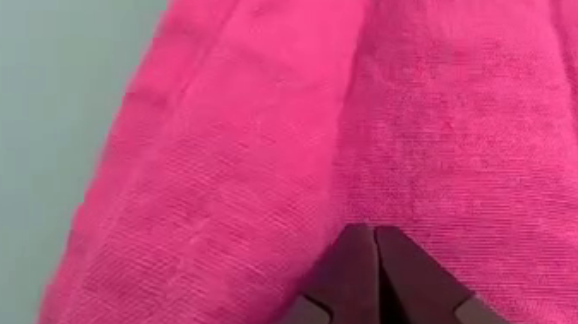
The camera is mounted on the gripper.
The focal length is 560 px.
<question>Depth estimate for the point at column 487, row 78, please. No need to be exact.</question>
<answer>0.13 m.</answer>
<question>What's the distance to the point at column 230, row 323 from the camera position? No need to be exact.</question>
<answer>0.10 m.</answer>
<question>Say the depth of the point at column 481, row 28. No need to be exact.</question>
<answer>0.14 m.</answer>
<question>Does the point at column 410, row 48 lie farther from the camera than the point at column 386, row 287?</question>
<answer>Yep.</answer>
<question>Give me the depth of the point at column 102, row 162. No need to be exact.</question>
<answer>0.11 m.</answer>
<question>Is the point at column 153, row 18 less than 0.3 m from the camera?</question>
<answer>Yep.</answer>
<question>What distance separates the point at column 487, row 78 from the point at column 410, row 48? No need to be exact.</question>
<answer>0.02 m.</answer>
